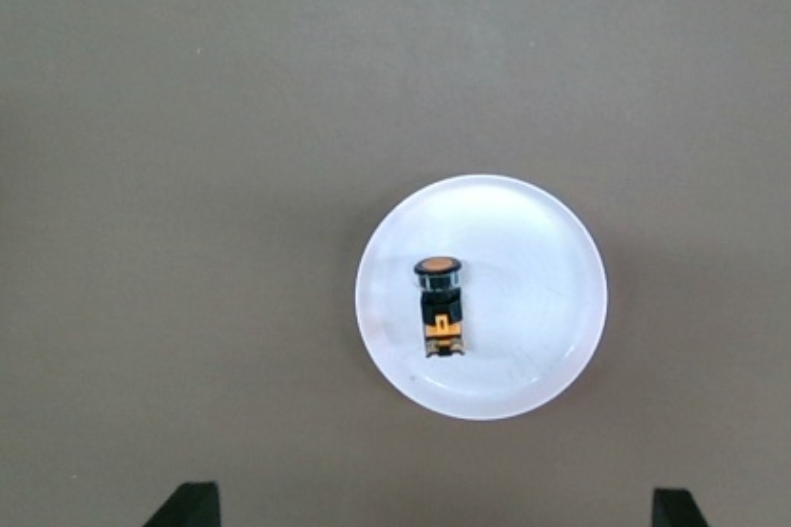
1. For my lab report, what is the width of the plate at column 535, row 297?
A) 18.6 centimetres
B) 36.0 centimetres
A)
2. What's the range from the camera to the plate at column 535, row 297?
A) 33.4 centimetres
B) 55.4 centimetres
B)
